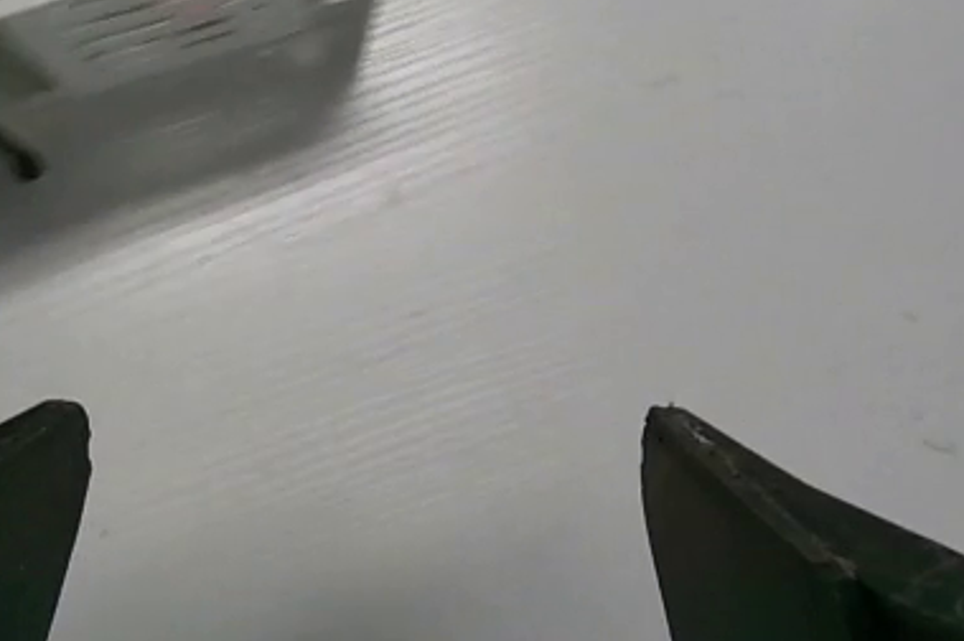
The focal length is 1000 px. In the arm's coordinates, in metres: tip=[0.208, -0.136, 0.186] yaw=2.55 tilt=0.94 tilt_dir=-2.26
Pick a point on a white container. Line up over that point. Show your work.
White container: at (148, 11)
Going straight down, the gripper lands at: (305, 392)
Offset right in the picture ≈ -0.043 m
Offset up in the picture ≈ 0.095 m
Picture right, in the arm's axes = (cos(yaw), sin(yaw)) = (cos(2.55), sin(2.55)) = (-0.830, 0.558)
Picture up, in the arm's axes = (-sin(yaw), cos(yaw)) = (-0.558, -0.830)
Move = offset right × picture right + offset up × picture up = -0.043 × (-0.830, 0.558) + 0.095 × (-0.558, -0.830) = (-0.017, -0.103) m
Goal = tip + move = (0.208, -0.136) + (-0.017, -0.103) = (0.191, -0.239) m
Distance to move = √((-0.017)² + (-0.103)²) = 0.104 m
Already lined up (within 0.02 m)? 0.104 ≥ 0.02, so no
